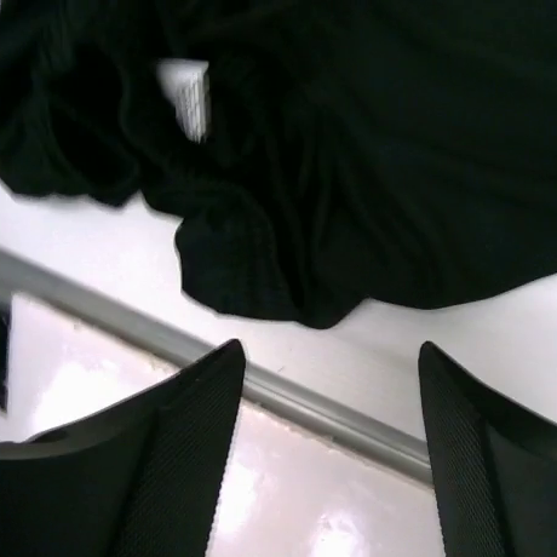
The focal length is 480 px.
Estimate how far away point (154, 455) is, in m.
0.080
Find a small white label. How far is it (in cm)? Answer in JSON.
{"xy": [184, 97], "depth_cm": 27.0}
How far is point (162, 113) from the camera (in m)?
0.272
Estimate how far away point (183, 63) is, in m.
0.267
